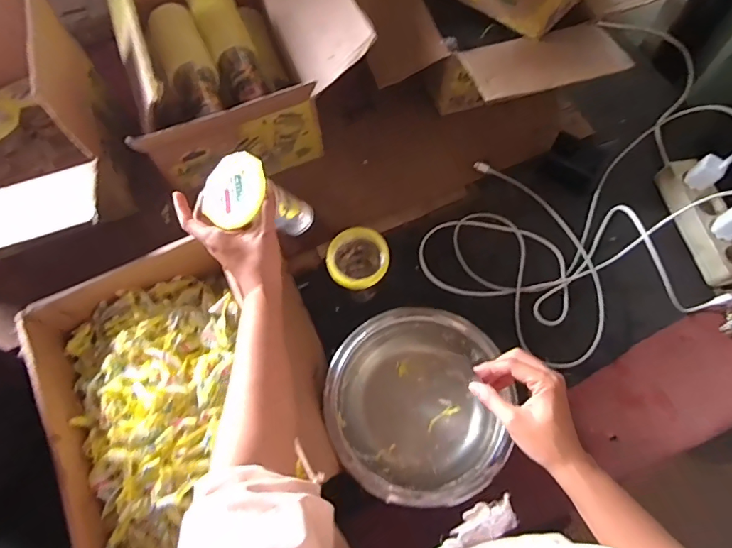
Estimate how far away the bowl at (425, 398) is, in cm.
57.7
